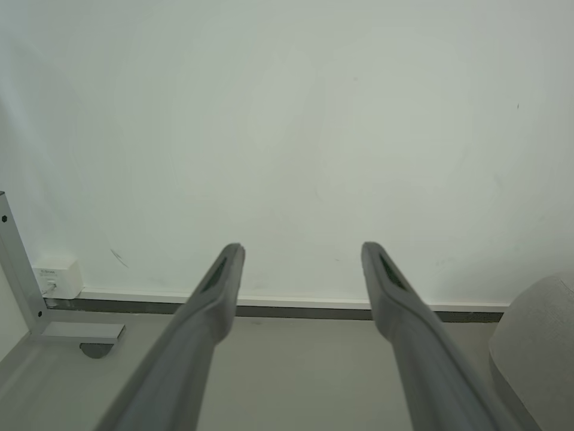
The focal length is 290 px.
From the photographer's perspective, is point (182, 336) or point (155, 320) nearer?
point (182, 336)

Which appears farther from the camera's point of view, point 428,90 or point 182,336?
point 428,90

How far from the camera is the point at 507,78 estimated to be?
579 millimetres

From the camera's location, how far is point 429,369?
6.2cm

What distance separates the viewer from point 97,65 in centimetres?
56.2

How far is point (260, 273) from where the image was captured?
2.487 feet

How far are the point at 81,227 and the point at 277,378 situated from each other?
1.893 feet

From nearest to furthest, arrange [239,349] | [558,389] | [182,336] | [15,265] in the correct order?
[182,336] → [558,389] → [15,265] → [239,349]

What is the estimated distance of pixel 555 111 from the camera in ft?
1.99

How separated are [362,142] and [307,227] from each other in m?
0.23

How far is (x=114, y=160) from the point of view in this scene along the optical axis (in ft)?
2.07

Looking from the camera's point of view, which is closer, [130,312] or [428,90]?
[428,90]

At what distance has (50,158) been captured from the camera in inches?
24.74

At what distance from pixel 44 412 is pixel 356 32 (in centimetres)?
94.0

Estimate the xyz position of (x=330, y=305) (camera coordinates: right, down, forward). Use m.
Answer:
(0.120, 0.248, 0.791)

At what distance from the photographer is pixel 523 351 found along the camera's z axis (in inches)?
20.31

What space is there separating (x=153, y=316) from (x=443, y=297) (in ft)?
2.66

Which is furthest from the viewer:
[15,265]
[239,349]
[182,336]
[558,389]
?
[239,349]

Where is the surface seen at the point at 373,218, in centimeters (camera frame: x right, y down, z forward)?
(21.1, 0.7, 70.0)

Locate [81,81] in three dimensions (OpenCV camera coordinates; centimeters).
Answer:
(-39.7, -26.0, 57.1)

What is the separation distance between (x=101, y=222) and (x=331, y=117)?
0.57 meters

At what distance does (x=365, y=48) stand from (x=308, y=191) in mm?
303

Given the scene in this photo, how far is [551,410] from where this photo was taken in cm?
44.0
